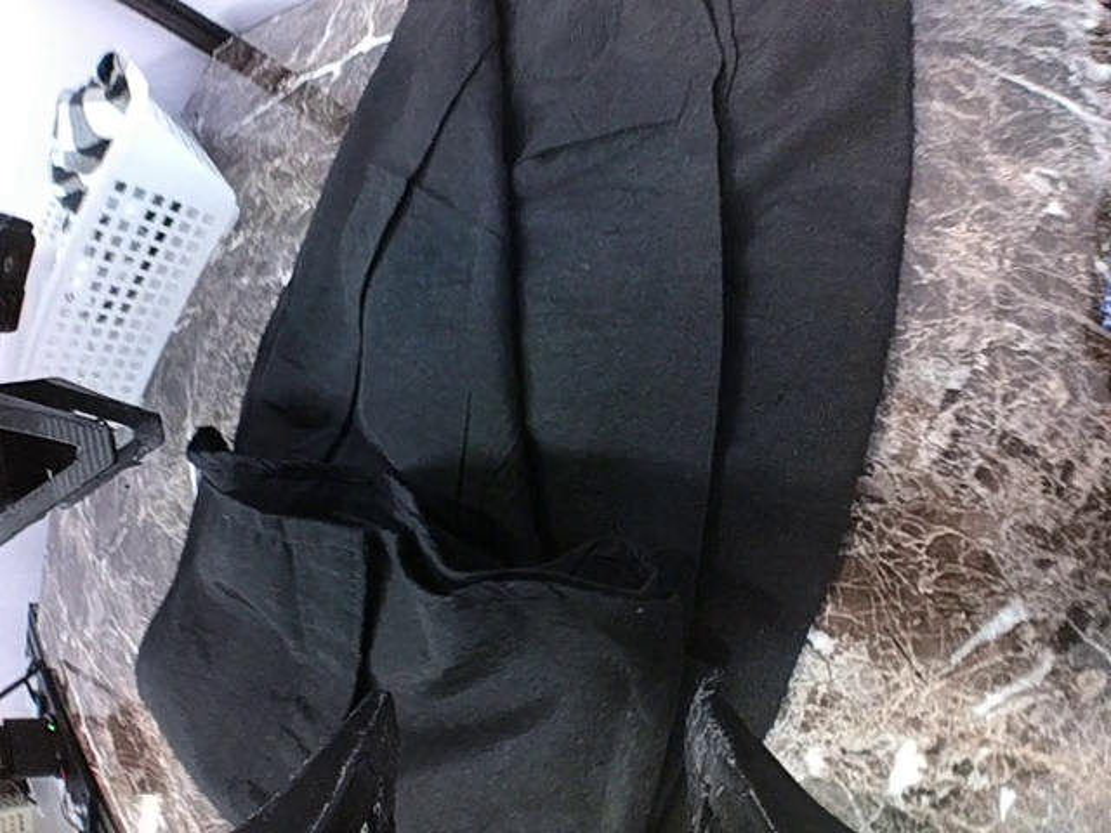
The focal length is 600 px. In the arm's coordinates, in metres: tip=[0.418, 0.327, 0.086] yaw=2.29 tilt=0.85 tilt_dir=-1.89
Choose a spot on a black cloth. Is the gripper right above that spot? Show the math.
Black cloth: pixel (539, 478)
Going straight down, the gripper lands at: (641, 675)
Offset right in the picture ≈ -0.035 m
Offset up in the picture ≈ 0.053 m
Picture right, in the arm's axes = (cos(yaw), sin(yaw)) = (cos(2.29), sin(2.29)) = (-0.659, 0.752)
Picture up, in the arm's axes = (-sin(yaw), cos(yaw)) = (-0.752, -0.659)
Move = offset right · picture right + offset up · picture up = -0.035 · (-0.659, 0.752) + 0.053 · (-0.752, -0.659) = (-0.017, -0.061) m
New position = tip + move = (0.418, 0.327) + (-0.017, -0.061) = (0.401, 0.266) m
Length of the move = √((-0.017)² + (-0.061)²) = 0.063 m
Lined up (within 0.02 m)? 0.063 ≥ 0.02, so no
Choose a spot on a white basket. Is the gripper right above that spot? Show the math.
White basket: pixel (110, 294)
Going straight down, the gripper lands at: (641, 675)
Offset right in the picture ≈ -0.304 m
Offset up in the picture ≈ 0.175 m
Picture right, in the arm's axes = (cos(yaw), sin(yaw)) = (cos(2.29), sin(2.29)) = (-0.659, 0.752)
Picture up, in the arm's axes = (-sin(yaw), cos(yaw)) = (-0.752, -0.659)
Move = offset right · picture right + offset up · picture up = -0.304 · (-0.659, 0.752) + 0.175 · (-0.752, -0.659) = (0.069, -0.344) m
New position = tip + move = (0.418, 0.327) + (0.069, -0.344) = (0.487, -0.017) m
Length of the move = √(0.069² + (-0.344)²) = 0.351 m
Lined up (within 0.02 m)? 0.351 ≥ 0.02, so no
